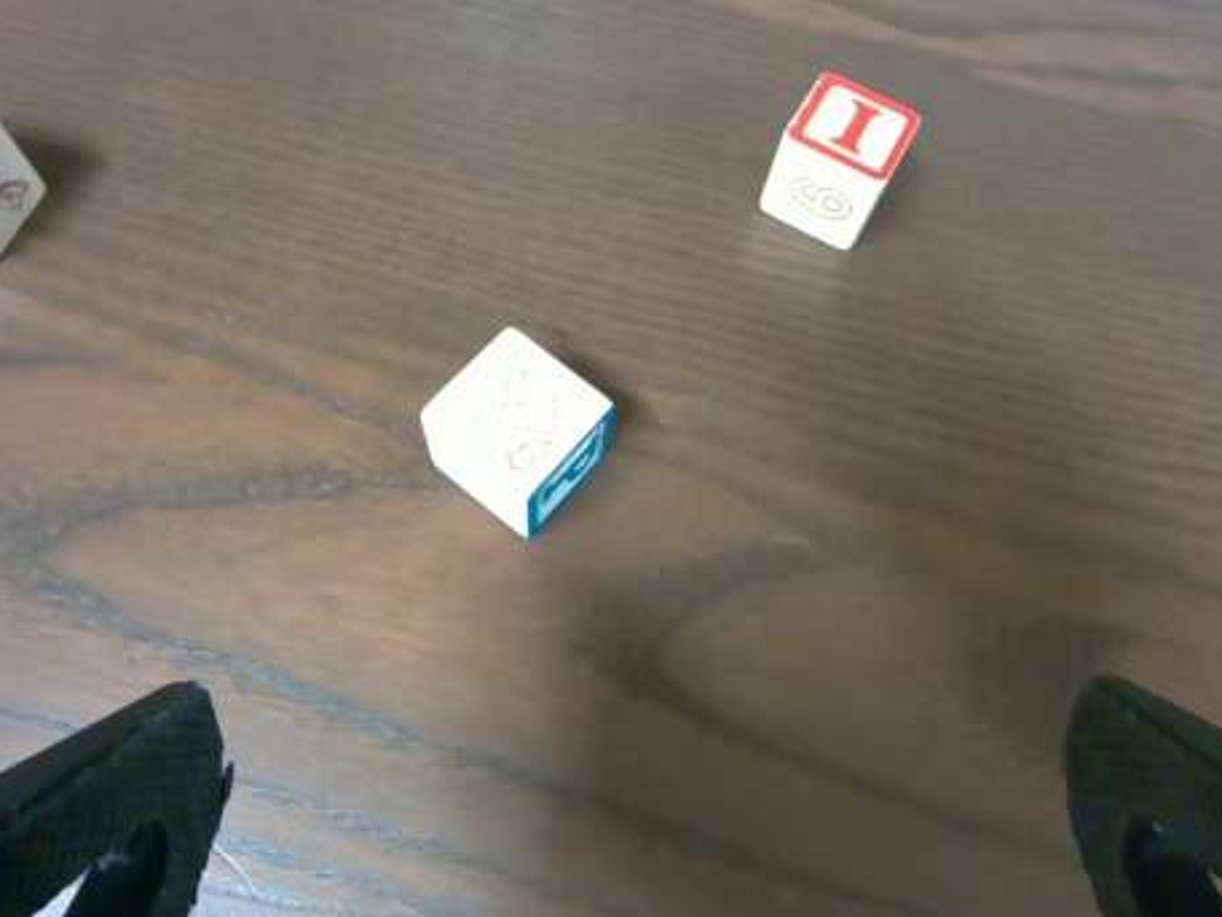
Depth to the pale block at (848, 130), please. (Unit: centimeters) Around 23.0 centimeters.
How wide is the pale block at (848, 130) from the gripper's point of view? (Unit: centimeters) About 3.0 centimeters, judging by the image.
